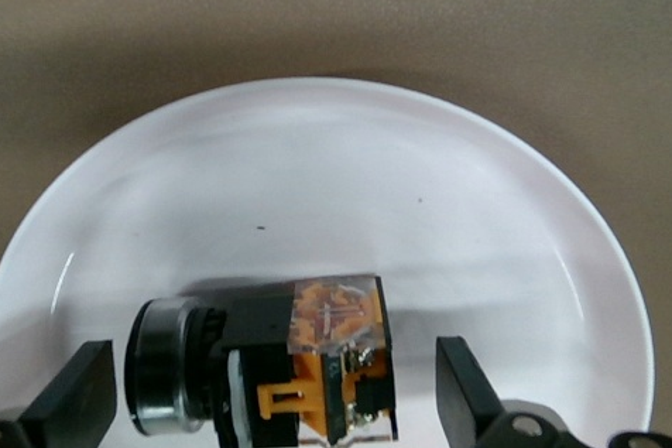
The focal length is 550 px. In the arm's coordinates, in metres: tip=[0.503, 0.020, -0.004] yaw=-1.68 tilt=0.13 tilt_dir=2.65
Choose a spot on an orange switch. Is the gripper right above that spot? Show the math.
Orange switch: pixel (266, 366)
Spot straight below the gripper: (274, 348)
Gap right in the picture ≈ 0.002 m
Gap up in the picture ≈ 0.016 m (as if seen from straight overhead; perspective puts the point's pixel below the landing spot)
Picture right, in the arm's axes = (cos(yaw), sin(yaw)) = (cos(-1.68), sin(-1.68)) = (-0.109, -0.994)
Picture up, in the arm's axes = (-sin(yaw), cos(yaw)) = (0.994, -0.109)
Move = gap right · picture right + gap up · picture up = 0.002 · (-0.109, -0.994) + 0.016 · (0.994, -0.109) = (0.016, -0.004) m
Goal = tip + move = (0.503, 0.020) + (0.016, -0.004) = (0.519, 0.016) m
Length of the move = √(0.016² + (-0.004)²) = 0.016 m
Lined up (within 0.02 m)? 0.016 < 0.02, so yes
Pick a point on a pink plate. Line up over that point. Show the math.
Pink plate: pixel (280, 161)
Spot straight below the gripper: (274, 348)
Gap right in the picture ≈ 0.004 m
Gap up in the picture ≈ 0.060 m
Picture right, in the arm's axes = (cos(yaw), sin(yaw)) = (cos(-1.68), sin(-1.68)) = (-0.109, -0.994)
Picture up, in the arm's axes = (-sin(yaw), cos(yaw)) = (0.994, -0.109)
Move = gap right · picture right + gap up · picture up = 0.004 · (-0.109, -0.994) + 0.060 · (0.994, -0.109) = (0.059, -0.011) m
Goal = tip + move = (0.503, 0.020) + (0.059, -0.011) = (0.562, 0.009) m
Length of the move = √(0.059² + (-0.011)²) = 0.060 m
Lined up before moving (within 0.02 m)? 0.060 ≥ 0.02, so no
